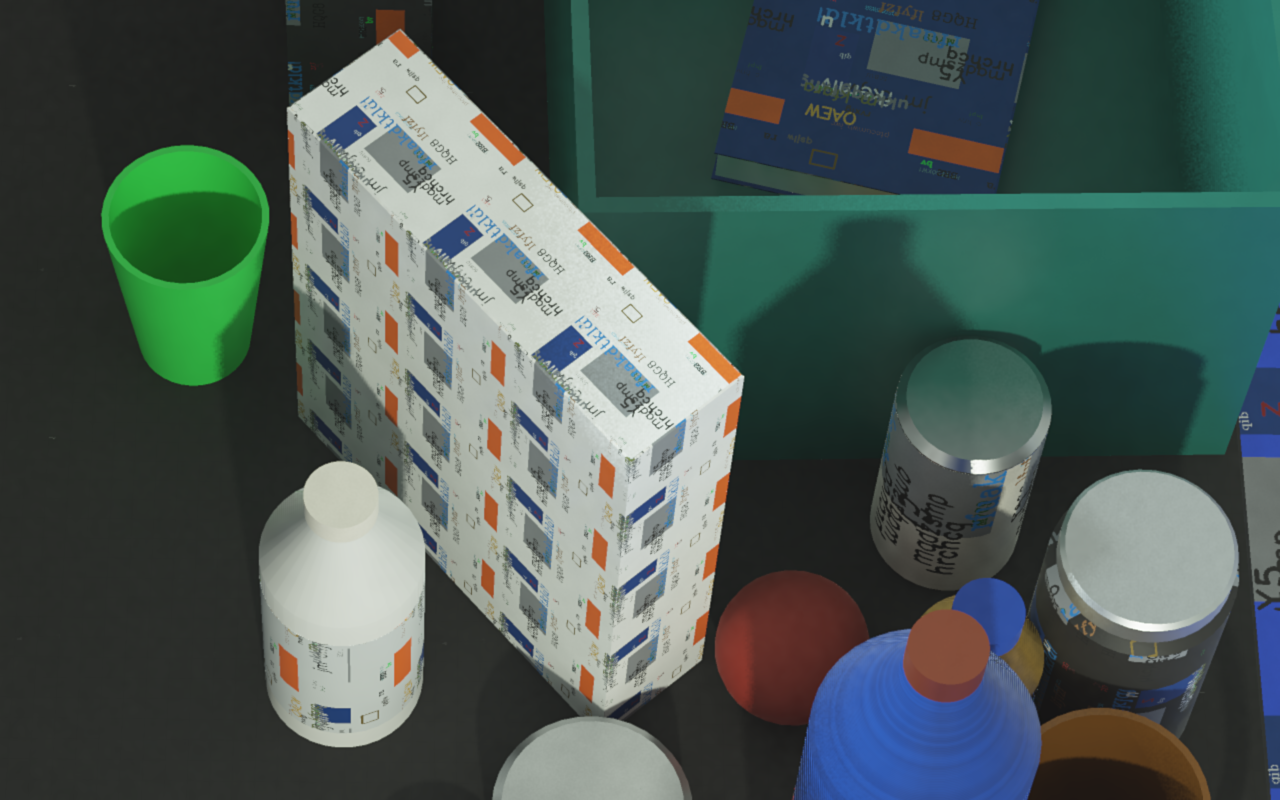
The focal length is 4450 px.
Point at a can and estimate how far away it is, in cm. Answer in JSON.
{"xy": [959, 461], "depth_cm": 185.9}
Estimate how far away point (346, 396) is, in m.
1.918
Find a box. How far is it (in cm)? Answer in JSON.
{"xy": [507, 380], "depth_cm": 174.6}
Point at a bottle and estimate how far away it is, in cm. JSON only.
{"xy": [342, 608], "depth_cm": 180.4}
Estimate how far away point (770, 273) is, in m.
1.842
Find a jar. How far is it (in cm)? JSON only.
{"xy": [1134, 598], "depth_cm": 180.4}
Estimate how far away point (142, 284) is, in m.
1.901
